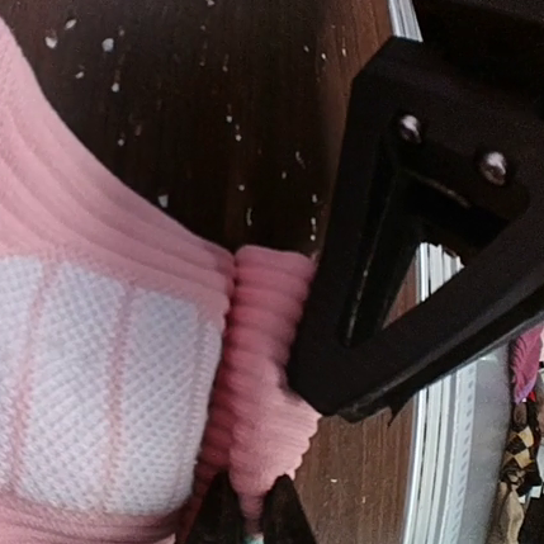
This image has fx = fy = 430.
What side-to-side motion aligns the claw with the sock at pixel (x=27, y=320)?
Left by 0.033 m.
